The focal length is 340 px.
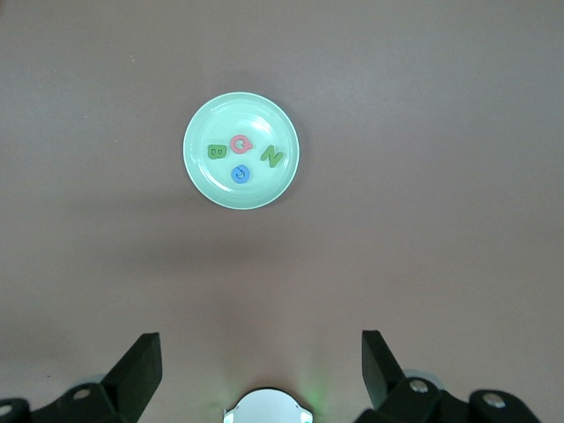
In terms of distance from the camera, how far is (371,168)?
613mm

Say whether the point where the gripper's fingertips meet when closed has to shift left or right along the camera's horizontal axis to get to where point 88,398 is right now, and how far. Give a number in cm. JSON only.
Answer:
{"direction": "left", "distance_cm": 4.8}

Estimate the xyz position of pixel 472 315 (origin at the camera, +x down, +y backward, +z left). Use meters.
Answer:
(0.204, -0.677, -0.378)

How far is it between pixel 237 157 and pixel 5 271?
51.0cm

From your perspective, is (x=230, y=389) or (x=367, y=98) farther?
(x=230, y=389)

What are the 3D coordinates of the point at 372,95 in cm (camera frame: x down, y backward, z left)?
(-20.2, -58.6, -15.2)

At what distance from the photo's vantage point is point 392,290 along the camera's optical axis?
2.182ft

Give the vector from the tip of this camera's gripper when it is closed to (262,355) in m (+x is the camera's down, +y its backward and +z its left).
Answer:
(0.233, -0.533, 0.034)

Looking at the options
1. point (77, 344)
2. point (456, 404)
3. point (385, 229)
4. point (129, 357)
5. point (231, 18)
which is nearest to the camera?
point (456, 404)

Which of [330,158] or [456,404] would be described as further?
[330,158]

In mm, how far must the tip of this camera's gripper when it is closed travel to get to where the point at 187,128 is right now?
478

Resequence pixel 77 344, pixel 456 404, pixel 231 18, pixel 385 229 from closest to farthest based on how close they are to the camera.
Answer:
pixel 456 404 < pixel 231 18 < pixel 385 229 < pixel 77 344

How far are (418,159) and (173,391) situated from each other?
2.235 ft

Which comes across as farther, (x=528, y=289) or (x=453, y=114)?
(x=528, y=289)

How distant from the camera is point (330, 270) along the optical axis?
0.656 metres

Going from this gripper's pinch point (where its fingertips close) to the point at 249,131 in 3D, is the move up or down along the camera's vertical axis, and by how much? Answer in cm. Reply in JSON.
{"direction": "up", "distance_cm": 20.2}

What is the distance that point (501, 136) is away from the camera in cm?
60.0

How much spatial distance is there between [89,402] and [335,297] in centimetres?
60.1

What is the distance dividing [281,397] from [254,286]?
247mm

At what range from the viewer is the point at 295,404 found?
710 mm

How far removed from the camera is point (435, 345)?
0.692 meters

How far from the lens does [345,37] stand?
0.566 meters

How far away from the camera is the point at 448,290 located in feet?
2.182

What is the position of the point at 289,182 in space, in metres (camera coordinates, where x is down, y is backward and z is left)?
(-0.052, -0.593, -0.010)

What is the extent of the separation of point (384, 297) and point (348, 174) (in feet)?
0.837

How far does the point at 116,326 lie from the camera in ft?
2.240

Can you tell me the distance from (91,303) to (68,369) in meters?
0.164
